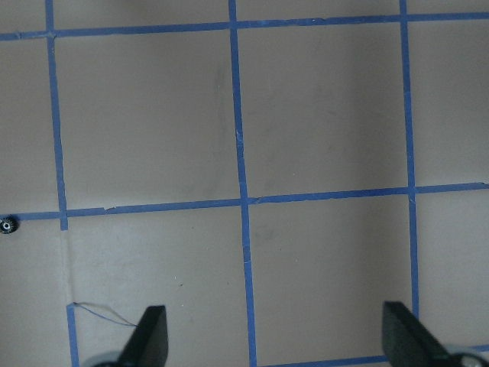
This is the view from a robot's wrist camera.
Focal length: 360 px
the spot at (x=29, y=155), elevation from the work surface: 0.000 meters
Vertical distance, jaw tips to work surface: 0.332 meters
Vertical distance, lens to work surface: 0.489 meters
